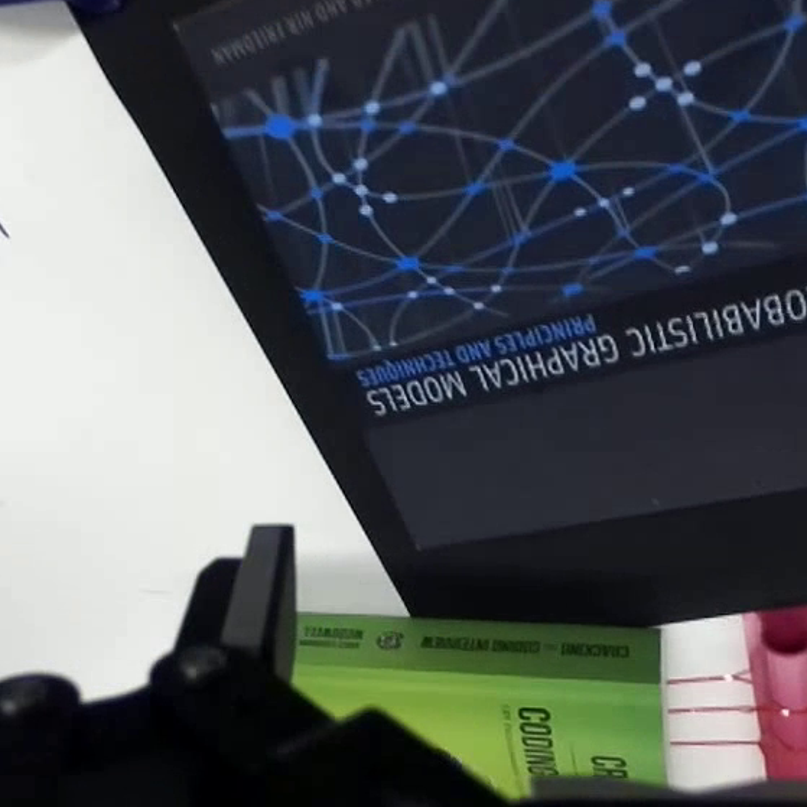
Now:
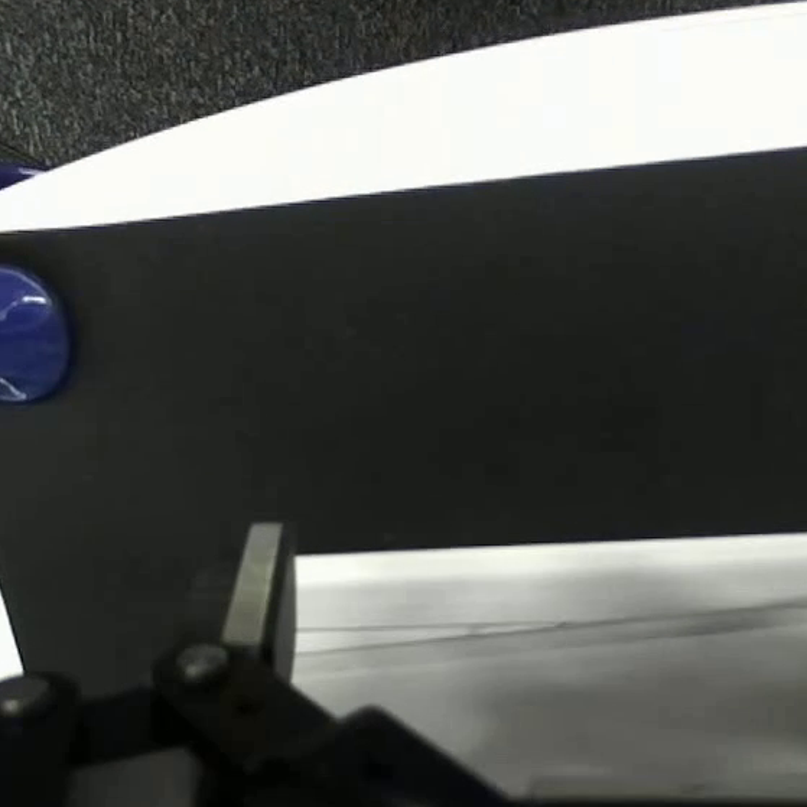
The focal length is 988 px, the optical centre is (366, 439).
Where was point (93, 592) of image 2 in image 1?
[182, 112]
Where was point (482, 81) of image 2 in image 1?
out of view
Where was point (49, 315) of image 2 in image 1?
out of view
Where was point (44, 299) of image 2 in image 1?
out of view
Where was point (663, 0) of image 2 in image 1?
out of view
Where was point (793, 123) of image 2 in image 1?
out of view
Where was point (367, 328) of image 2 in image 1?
out of view
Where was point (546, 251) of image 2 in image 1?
out of view
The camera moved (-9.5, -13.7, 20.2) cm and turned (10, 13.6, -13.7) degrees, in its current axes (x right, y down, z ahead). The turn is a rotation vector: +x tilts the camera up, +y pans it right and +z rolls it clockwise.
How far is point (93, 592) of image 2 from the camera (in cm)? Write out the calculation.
In image 1: (182, 112)
Lens distortion: small
Corrected for the turn = (182, 112) rotated by (-10, -13.6, 13.7) degrees = (7, 216)
Disparity in y = 216 - 592 = -376 px
Pixels from centre = 216 - 439 = -223 px
Depth = (focal length · move down - pixels from centre · move ahead) / disparity = (988 · (-13.7) - (-223) · 20.2) / (-376) = (-13535.6 - (-4504.6)) / (-376) = -9031 / (-376) = 24.0 cm
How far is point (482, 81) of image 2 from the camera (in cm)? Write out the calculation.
In image 1: out of view, so can't triangulate
Depth ≈ 18.9 cm
